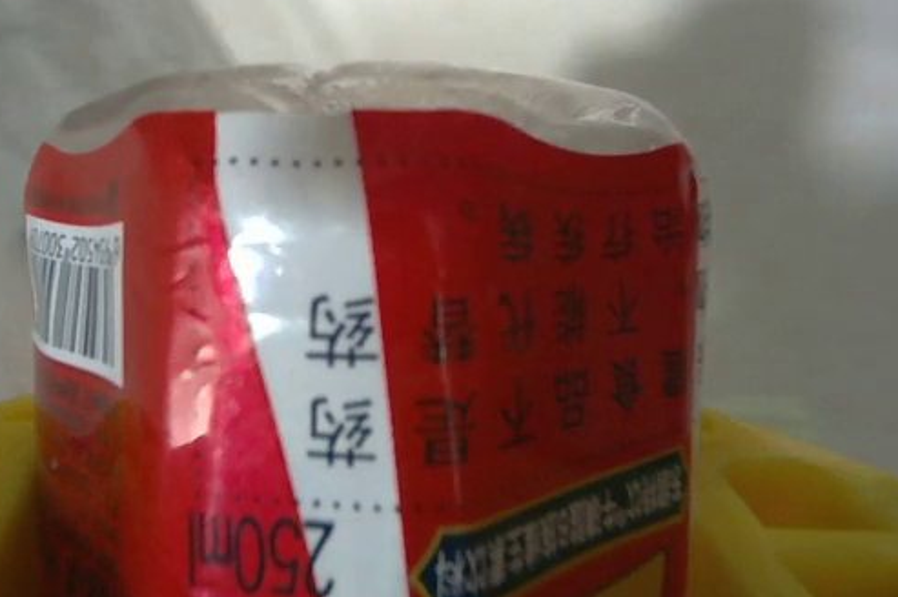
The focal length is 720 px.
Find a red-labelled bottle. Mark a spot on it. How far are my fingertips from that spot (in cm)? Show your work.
Where the fingertips would meet: pixel (356, 422), depth ≈ 9.5 cm
Red-labelled bottle: pixel (370, 368), depth ≈ 5.0 cm
Forward = object depth - fingertip depth = 5.0 - 9.5 = -4.5 cm
Right of the fingertips ≈ 0.1 cm
Down from the fingertips ≈ -1.8 cm
Total distance = √(forward² + right² + down²) = √((-4.5)² + 0.1² + (-1.8)²) = 4.8 cm
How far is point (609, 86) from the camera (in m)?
0.521
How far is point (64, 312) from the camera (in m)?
0.065
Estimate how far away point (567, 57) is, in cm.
52.3
